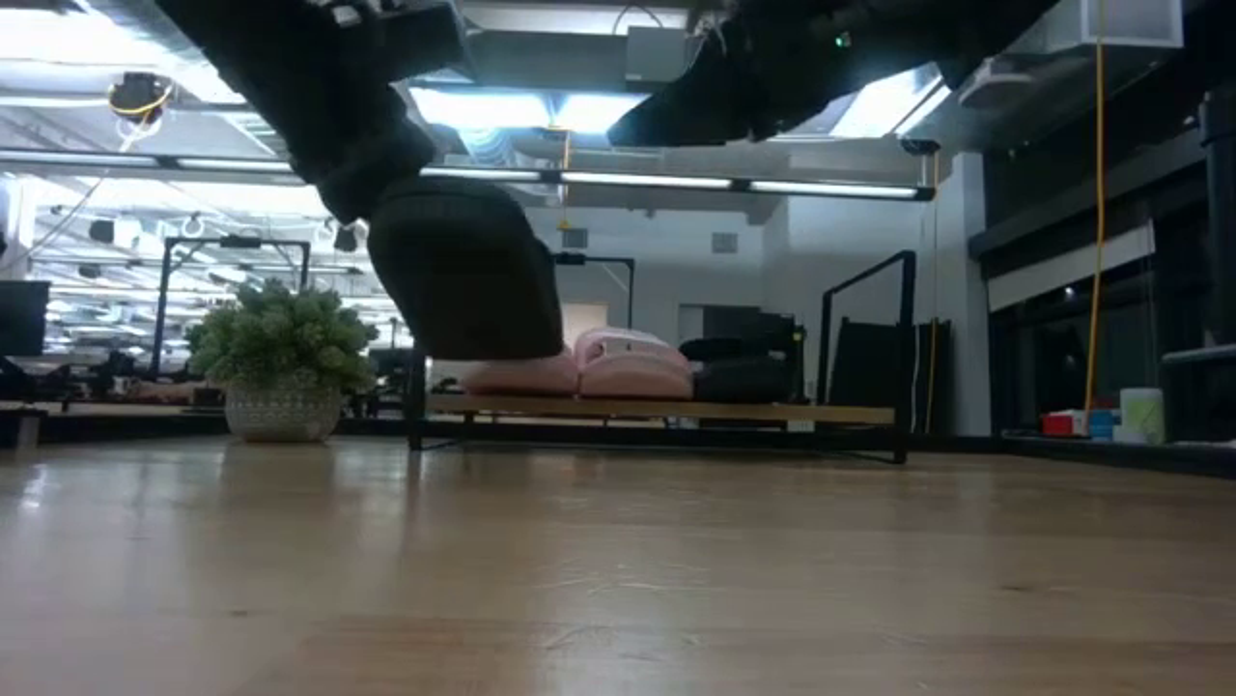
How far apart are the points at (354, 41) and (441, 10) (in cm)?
4.7
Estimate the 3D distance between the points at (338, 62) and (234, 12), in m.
0.047
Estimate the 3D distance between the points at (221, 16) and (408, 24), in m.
0.082
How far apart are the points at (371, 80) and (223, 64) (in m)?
0.066
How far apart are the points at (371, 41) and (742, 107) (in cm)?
19.2
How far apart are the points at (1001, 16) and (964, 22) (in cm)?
3.4
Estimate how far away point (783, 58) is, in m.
0.288
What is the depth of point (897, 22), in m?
0.345
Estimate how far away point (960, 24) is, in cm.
35.0
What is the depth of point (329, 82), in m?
0.312
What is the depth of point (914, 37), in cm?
35.1
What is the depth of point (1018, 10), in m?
0.357
